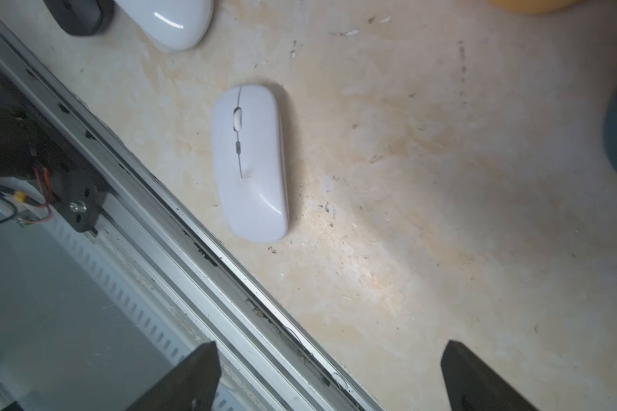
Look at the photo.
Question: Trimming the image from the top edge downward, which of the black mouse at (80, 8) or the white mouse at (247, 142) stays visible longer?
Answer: The white mouse.

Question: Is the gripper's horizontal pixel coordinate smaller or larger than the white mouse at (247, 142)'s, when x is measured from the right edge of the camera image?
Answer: Smaller.

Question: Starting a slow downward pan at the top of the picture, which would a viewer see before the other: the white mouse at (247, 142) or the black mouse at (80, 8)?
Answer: The black mouse.

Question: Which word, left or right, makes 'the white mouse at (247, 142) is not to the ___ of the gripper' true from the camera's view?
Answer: Right.

